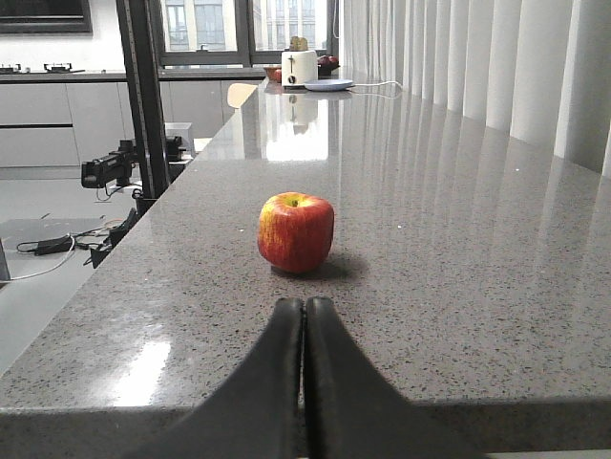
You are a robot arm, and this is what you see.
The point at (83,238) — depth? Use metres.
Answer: 2.825 m
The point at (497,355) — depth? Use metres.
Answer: 0.320 m
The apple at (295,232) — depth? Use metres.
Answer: 0.407 m
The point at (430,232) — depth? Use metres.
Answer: 0.530 m
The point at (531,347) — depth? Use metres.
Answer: 0.328 m
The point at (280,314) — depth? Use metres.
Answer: 0.108 m
